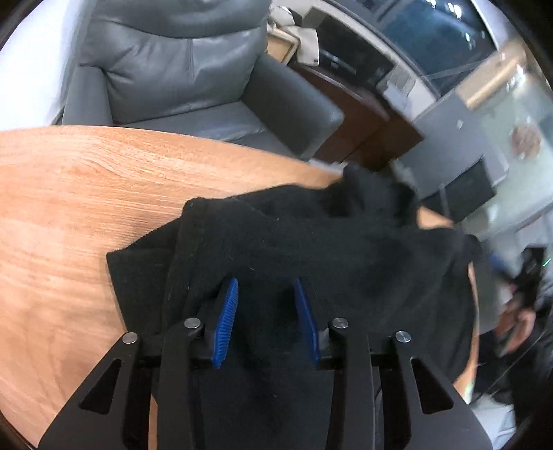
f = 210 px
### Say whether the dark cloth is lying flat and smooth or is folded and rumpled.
Folded and rumpled

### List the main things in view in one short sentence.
A black piece of fabric lies on a wooden table, with grey chairs behind it, gripper fingers in front and part of a person's hand at the right.

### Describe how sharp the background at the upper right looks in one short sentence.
The upper right background is blurry and distorted.

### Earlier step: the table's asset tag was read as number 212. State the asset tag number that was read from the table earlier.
Number 212

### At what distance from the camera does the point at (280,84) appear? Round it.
59 centimetres

